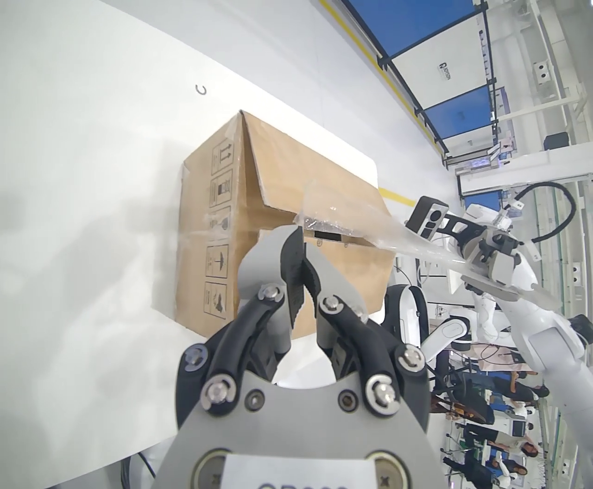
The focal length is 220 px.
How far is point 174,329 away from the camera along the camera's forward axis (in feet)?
0.98

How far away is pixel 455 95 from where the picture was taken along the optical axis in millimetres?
3023

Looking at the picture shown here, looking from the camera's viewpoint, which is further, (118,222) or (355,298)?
(118,222)

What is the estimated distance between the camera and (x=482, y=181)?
5.08m

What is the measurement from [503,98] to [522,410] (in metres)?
5.67

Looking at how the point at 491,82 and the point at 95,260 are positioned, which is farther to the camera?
the point at 491,82

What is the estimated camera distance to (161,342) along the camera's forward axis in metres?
0.29

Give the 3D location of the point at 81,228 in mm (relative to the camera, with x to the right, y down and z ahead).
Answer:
(-253, -18, 239)

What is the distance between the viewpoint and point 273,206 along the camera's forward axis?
0.18 m

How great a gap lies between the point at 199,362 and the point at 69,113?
0.35m

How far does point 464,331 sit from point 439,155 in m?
4.06

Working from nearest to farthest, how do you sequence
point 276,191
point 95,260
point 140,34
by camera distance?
1. point 276,191
2. point 95,260
3. point 140,34

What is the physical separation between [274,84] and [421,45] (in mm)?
2147

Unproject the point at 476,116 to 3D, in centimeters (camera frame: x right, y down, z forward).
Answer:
(284.6, -211.8, 346.7)

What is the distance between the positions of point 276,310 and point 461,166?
6445 millimetres

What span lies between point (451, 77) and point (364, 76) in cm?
145.9

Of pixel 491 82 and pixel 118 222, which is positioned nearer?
pixel 118 222

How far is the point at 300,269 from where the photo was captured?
12.0cm

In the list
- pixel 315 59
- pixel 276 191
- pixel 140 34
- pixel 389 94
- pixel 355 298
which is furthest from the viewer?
pixel 389 94

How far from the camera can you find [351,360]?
7.6cm

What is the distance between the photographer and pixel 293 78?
1433 mm

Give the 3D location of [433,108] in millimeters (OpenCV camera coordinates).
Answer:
(2032, -2125, 3344)

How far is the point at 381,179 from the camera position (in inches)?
90.15
